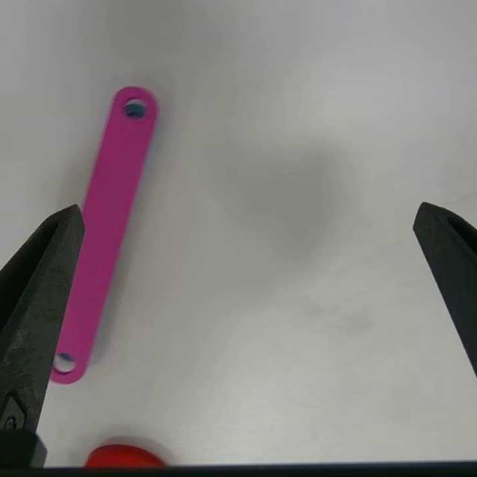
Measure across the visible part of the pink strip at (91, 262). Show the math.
Real size ≈ 13.0 cm
Edge pixels: (58, 382), (140, 88)
Size in pixels = sqrt((140 - 58)^2 + (382 - 88)^2) = 305 px
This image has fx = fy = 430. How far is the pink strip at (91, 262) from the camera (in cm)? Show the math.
Depth = focal length * real size / size in pixels = 430 * 13.0 / 305 = 18.3 cm
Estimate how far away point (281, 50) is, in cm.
19.7
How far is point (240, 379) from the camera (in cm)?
20.1
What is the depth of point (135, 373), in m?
0.20
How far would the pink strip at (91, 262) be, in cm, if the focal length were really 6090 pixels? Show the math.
Depth = focal length * real size / size in pixels = 6090 * 13.0 / 305 = 259.6 cm
